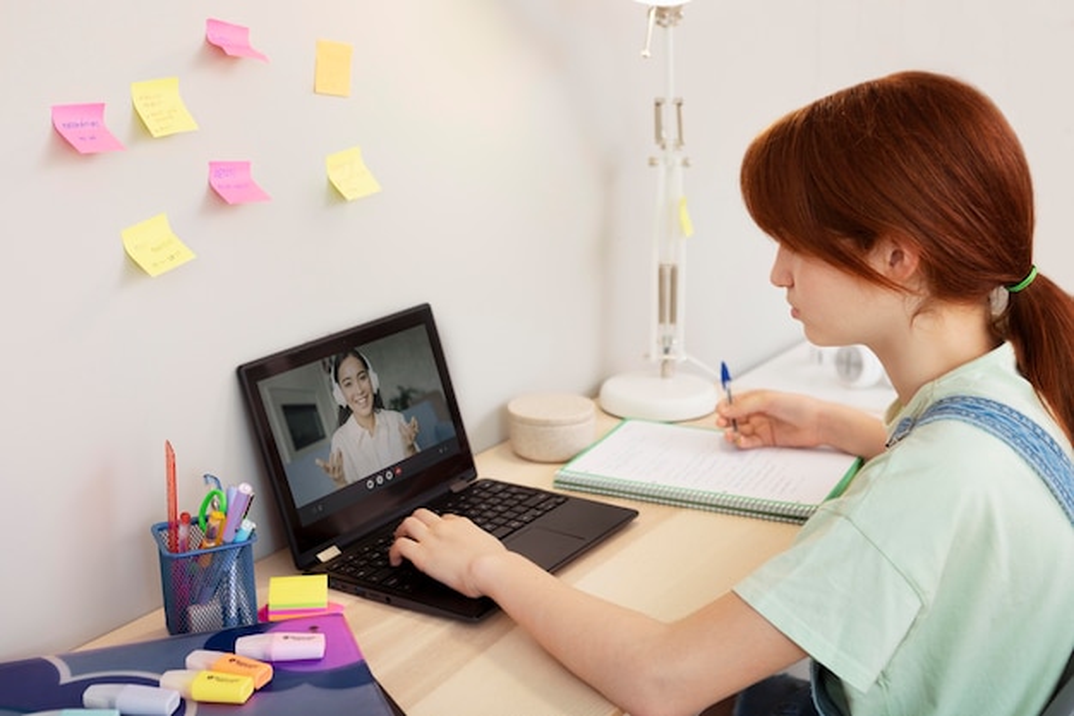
(1) Depth reading at the laptop?
A. 21.5 feet
B. 5.6 feet
C. 2.9 feet
D. 11.0 feet
Solution: B
(2) Is the camera more than 9 feet away from the colored pen @ (172, 495)?
A. Yes
B. No
Solution: B
(3) Estimate the distance from the camera to the highlighter @ (208, 685).
A. 2.8 feet
B. 4.3 feet
C. 6.5 feet
Solution: B
(4) Please tell me the depth of the spiral notebook @ (707, 471) as seen from the camera.
A. 2.8 feet
B. 5.9 feet
Solution: B
